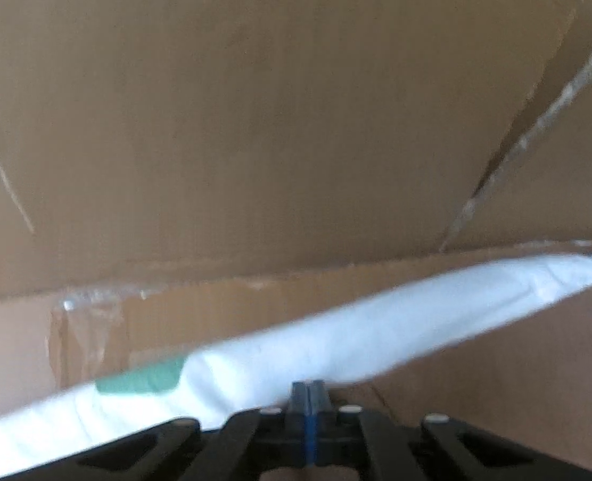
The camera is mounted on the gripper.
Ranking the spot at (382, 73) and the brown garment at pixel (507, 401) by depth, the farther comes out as the brown garment at pixel (507, 401).
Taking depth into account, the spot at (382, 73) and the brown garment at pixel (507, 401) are 6.0 inches apart.
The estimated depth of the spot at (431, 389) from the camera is 6.1 inches.
